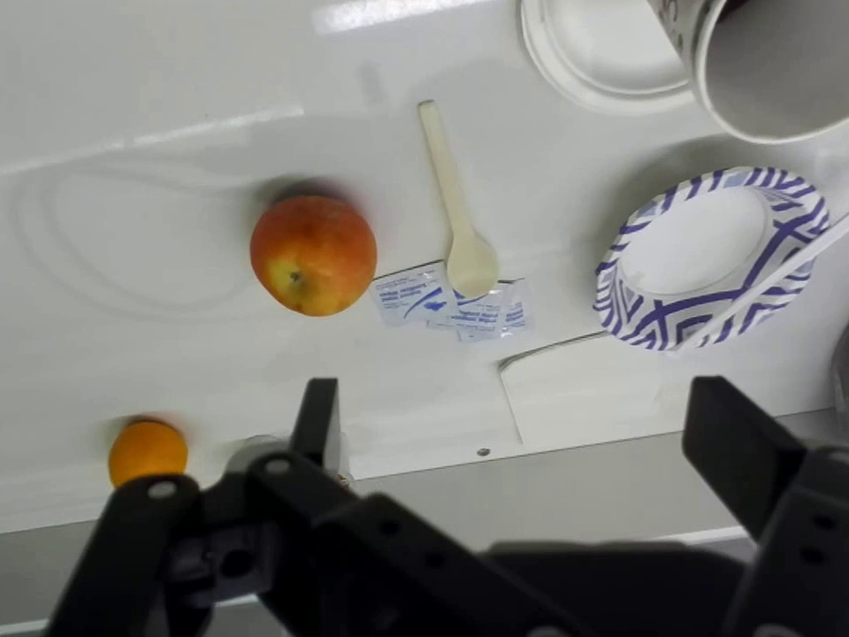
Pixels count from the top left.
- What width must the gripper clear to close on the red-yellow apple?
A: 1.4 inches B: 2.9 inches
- B
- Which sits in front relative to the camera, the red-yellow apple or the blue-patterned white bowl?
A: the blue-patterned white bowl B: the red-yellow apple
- B
